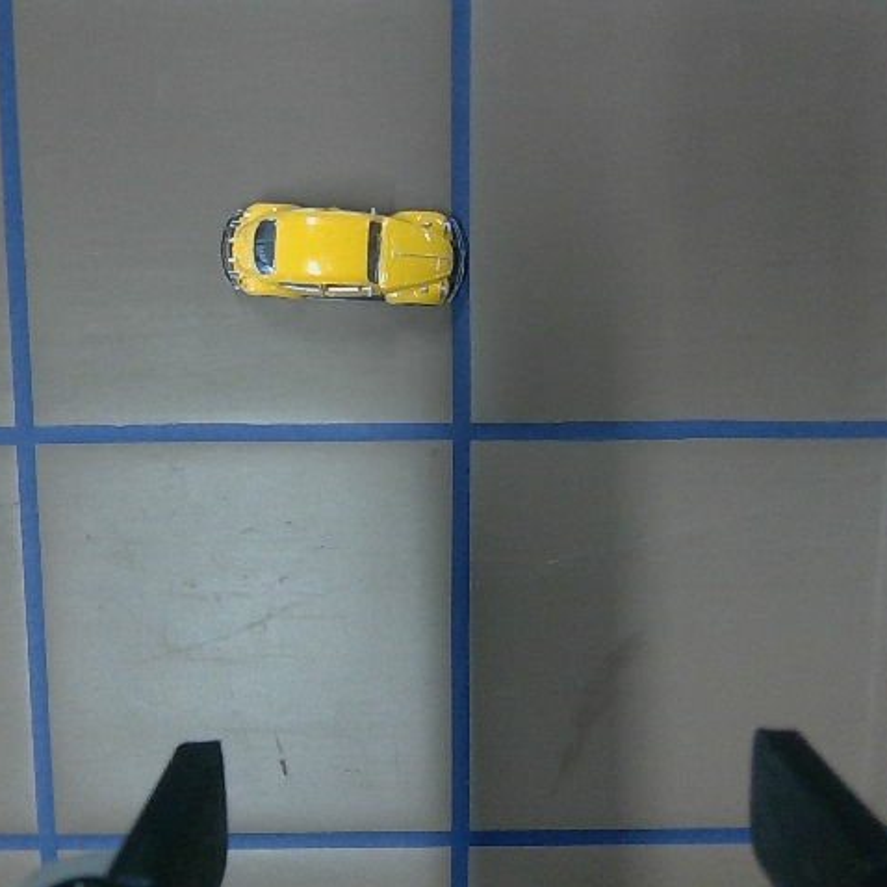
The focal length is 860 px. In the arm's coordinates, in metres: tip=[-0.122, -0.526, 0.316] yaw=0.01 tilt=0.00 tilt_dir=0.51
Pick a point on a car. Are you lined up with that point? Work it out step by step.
Car: at (292, 251)
Where the gripper would land: (436, 490)
Offset right in the image ≈ -0.073 m
Offset up in the image ≈ 0.129 m
Image right, in the arm's axes = (cos(yaw), sin(yaw)) = (cos(0.01), sin(0.01)) = (1.000, 0.010)
Image up, in the arm's axes = (-sin(yaw), cos(yaw)) = (-0.010, 1.000)
Move = offset right * image right + offset up * image up = -0.073 * (1.000, 0.010) + 0.129 * (-0.010, 1.000) = (-0.074, 0.128) m
New position = tip + move = (-0.122, -0.526) + (-0.074, 0.128) = (-0.196, -0.398) m
Length of the move = sqrt((-0.074)^2 + 0.128^2) = 0.148 m
Lined up (within 0.02 m)? 0.148 >= 0.02, so no
